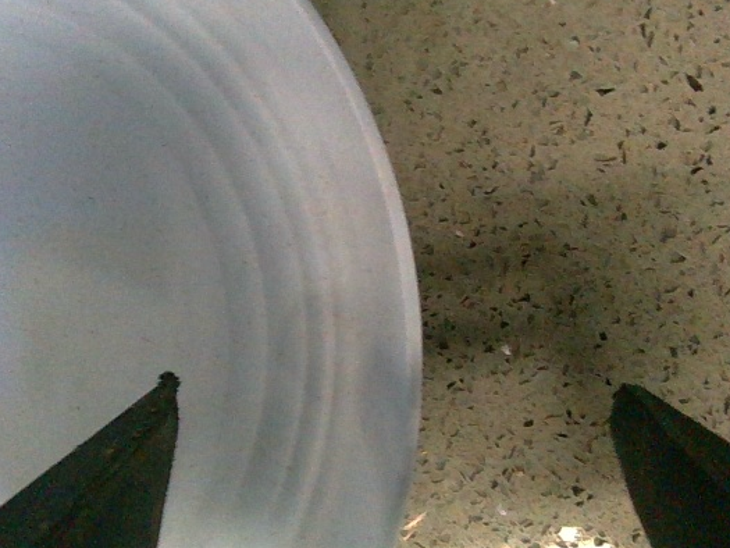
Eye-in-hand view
What depth would a depth sensor at the camera report for pixel x=694, y=476? Round it.

approx. 0.08 m

Estimate depth: pixel x=672, y=319. Round it.

approx. 0.12 m

If you measured straight from pixel x=694, y=476 to pixel x=626, y=143 with a ruler, what would you get? Round it.

approx. 0.07 m

Q: distance between pixel x=672, y=319 and pixel x=422, y=202? Round it.

approx. 0.06 m

Can you tell how far pixel x=626, y=143 is from the camera? Round it.

approx. 0.12 m

Quick one: depth of pixel x=362, y=483? Round it.

approx. 0.10 m

Pixel x=508, y=138 closer than 0.05 m to the lens?

no

Depth estimate for pixel x=422, y=202, please. Round it.

approx. 0.12 m

